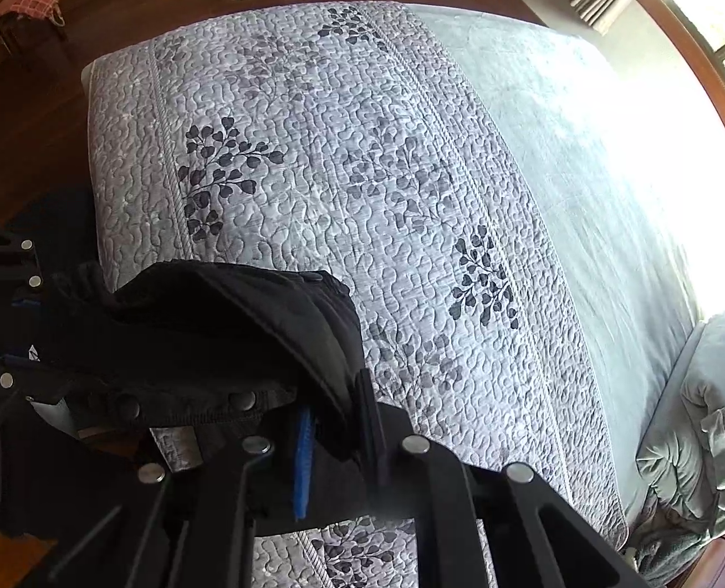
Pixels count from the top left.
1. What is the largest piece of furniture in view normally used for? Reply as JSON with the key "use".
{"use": "sleeping"}
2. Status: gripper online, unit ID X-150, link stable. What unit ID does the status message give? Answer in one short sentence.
The unit ID is X-150.
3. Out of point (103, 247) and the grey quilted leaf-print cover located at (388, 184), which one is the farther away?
The grey quilted leaf-print cover located at (388, 184).
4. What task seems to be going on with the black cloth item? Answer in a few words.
Handling a black garment or cloth
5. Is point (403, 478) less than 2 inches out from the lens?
No.
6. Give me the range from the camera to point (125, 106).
16.7 inches.
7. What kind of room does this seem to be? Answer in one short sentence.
It seems to be a bedroom.
